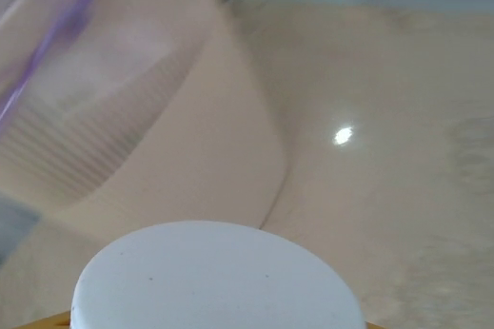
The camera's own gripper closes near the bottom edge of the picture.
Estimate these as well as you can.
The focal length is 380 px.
From this vantage point, how far off is the smooth white cap? A rough figure will do. Tell me briefly.
=> 5 cm or so.
vertical gripper-frame offset to the smooth white cap? A rough figure will do. Tell me briefly.
=> Nudge it 3 cm up.
